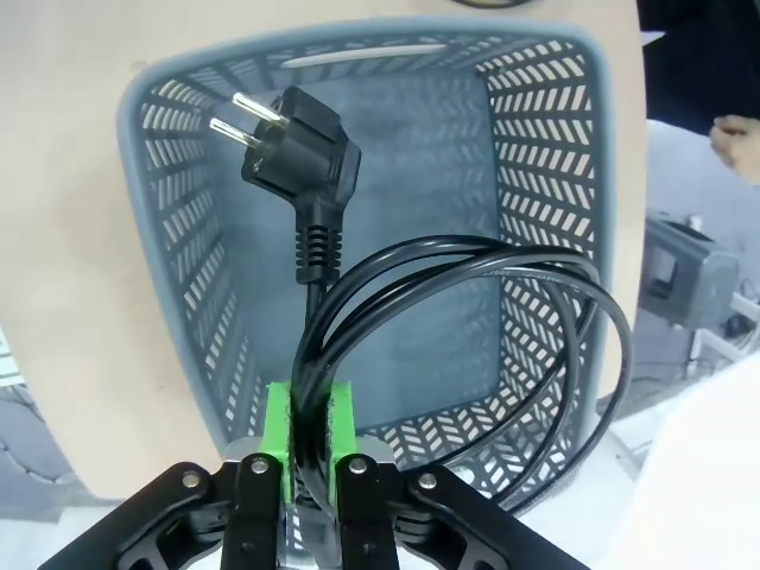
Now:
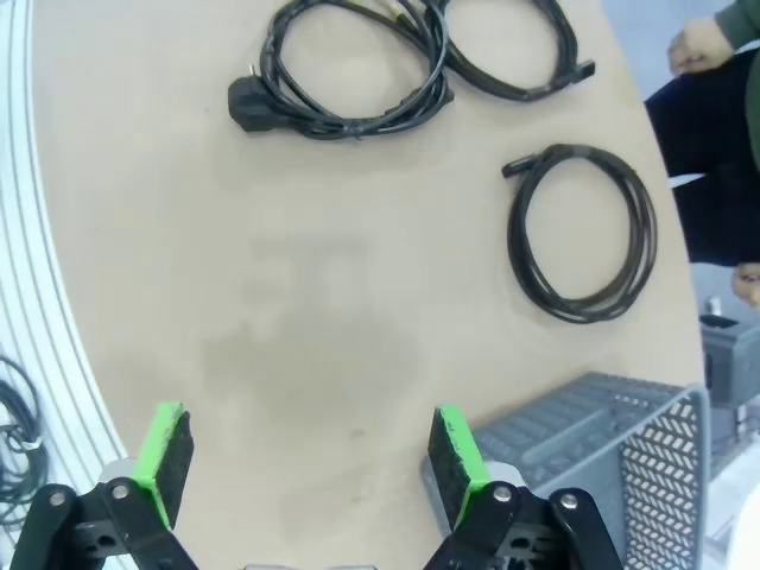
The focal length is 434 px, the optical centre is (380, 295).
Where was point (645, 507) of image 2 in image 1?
[523, 293]
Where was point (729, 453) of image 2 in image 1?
[673, 386]
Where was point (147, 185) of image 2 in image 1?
out of view
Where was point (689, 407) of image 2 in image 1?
[579, 86]
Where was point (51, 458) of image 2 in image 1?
out of view
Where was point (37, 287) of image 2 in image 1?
out of view
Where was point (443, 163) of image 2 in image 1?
out of view
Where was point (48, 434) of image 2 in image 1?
out of view
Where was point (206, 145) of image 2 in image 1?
out of view
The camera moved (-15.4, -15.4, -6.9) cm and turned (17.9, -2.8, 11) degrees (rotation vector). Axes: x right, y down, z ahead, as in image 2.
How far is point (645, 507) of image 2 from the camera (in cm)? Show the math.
Match in image 1: (523, 293)
Lens distortion: too large to triangulate
Estimated depth ≈ 35.8 cm
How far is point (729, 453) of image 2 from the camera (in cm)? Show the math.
Match in image 1: (673, 386)
Lens distortion: too large to triangulate
Estimated depth ≈ 156.2 cm
